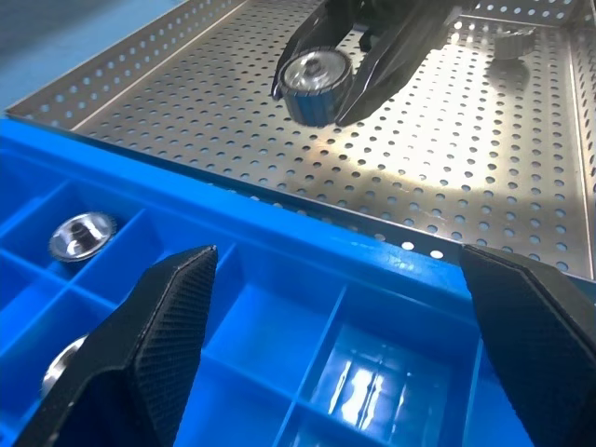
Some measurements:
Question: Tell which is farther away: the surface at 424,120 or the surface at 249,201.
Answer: The surface at 424,120

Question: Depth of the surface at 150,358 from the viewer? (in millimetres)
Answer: 64 millimeters

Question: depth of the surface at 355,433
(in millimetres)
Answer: 124 millimeters

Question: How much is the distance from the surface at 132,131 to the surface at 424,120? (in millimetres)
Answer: 254 millimeters

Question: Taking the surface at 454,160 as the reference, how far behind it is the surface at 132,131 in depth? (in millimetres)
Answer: 42 millimeters

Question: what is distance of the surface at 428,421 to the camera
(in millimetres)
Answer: 150 millimeters

